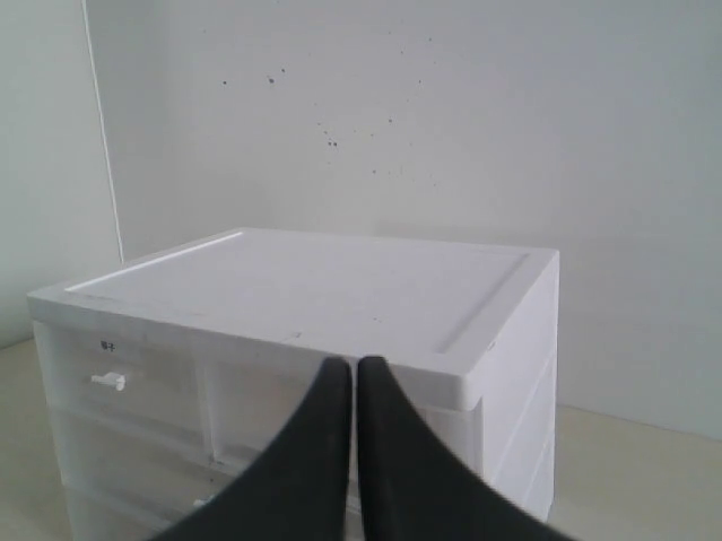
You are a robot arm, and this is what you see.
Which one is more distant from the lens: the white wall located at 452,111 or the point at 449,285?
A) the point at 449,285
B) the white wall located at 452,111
B
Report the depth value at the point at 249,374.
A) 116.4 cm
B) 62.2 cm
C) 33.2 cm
C
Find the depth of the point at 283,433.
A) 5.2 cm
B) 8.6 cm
B
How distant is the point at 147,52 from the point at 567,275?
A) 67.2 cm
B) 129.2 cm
A
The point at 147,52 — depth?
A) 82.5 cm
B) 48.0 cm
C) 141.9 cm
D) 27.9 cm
A
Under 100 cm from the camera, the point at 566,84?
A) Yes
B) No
A
